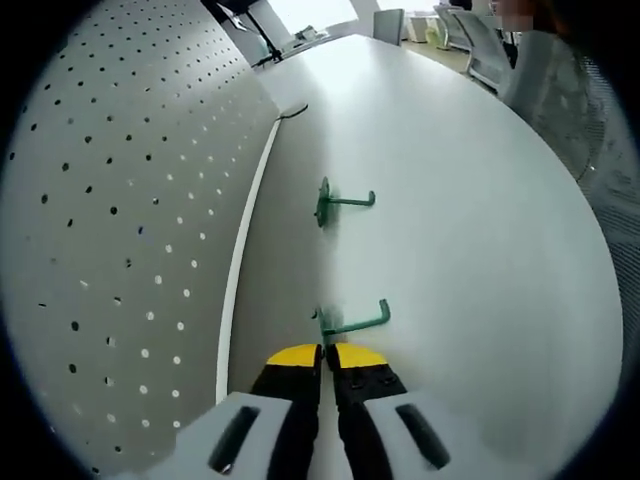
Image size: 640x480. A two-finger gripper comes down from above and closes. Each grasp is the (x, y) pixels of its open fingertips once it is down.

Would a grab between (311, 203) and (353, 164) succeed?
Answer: No

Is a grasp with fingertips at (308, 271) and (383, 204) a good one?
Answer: No

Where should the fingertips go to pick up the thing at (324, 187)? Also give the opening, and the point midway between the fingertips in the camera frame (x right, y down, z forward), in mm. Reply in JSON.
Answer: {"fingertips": [[309, 192], [366, 218]], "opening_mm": 67, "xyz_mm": [8, -34, 174]}

